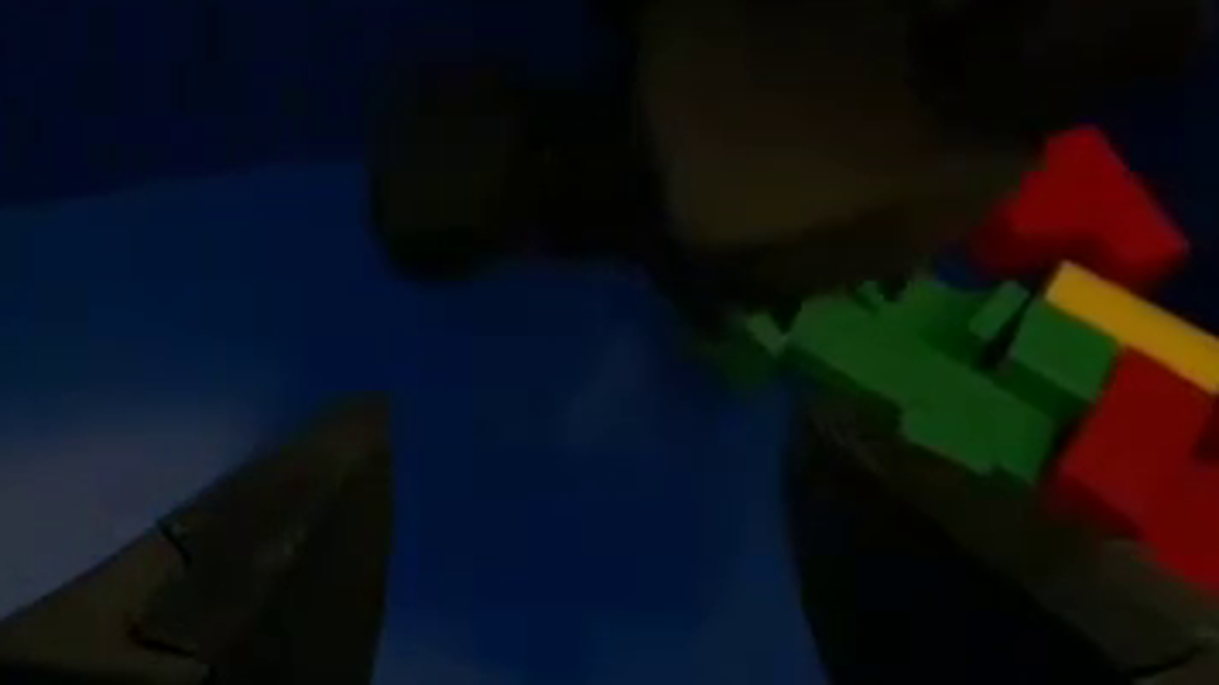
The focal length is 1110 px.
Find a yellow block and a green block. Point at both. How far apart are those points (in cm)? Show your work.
Yellow block: pixel (1083, 296), depth: about 37.6 cm
Green block: pixel (1056, 371), depth: about 35.7 cm
Difference across the image: about 3.0 cm
Depth difference = 37.6 - 35.7 = 1.9 cm
Total distance = sqrt(difference across the image^2 + depth difference^2) = sqrt(3.0^2 + 1.9^2) = 3.6 cm
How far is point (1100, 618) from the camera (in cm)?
6.2
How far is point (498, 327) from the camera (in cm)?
37.4
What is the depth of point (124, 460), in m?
0.33
